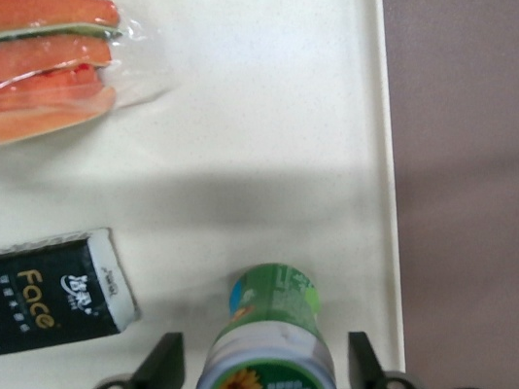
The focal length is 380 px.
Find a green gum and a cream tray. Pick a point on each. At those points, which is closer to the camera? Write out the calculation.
Green gum: pixel (269, 371), depth ≈ 13.3 cm
Cream tray: pixel (269, 136), depth ≈ 19.4 cm
Compare the depths: 13.3 < 19.4
Closer to the camera: green gum
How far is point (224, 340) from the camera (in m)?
0.143
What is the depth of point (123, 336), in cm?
22.3
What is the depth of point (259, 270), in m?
0.205
